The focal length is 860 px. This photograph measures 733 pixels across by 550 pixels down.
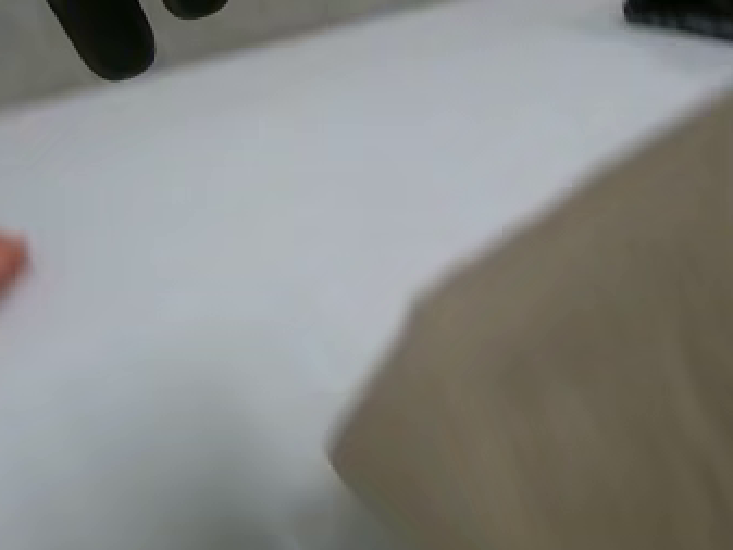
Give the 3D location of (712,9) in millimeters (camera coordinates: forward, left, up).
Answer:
(601, -255, 196)

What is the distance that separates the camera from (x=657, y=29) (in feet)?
2.110

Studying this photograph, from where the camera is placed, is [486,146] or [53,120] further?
[53,120]

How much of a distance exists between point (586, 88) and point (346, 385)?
1.073 feet

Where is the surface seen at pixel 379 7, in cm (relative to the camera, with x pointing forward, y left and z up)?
(81.5, -1.3, 25.9)

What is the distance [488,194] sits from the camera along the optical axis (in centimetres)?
42.5

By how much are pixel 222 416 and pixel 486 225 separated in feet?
0.520

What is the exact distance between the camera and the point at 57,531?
0.875 ft

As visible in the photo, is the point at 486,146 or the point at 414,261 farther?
the point at 486,146

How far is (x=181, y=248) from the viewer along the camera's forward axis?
41.7 centimetres

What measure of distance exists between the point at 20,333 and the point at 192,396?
9.8 centimetres

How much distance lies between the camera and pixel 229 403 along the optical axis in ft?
1.014

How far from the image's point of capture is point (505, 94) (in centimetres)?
55.5

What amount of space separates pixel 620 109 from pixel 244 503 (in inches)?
13.76

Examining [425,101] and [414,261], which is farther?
[425,101]

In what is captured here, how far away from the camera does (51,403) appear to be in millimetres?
323

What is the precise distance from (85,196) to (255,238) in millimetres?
129

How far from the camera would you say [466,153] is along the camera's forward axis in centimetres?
47.7

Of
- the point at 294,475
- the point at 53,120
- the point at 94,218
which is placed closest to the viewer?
the point at 294,475

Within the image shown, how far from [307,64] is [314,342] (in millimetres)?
408

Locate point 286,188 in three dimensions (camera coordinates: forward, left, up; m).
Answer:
(0.466, 0.043, 0.047)

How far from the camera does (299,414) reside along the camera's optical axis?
0.299m

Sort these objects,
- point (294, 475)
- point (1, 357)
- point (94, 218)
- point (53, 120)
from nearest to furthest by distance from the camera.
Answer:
point (294, 475), point (1, 357), point (94, 218), point (53, 120)
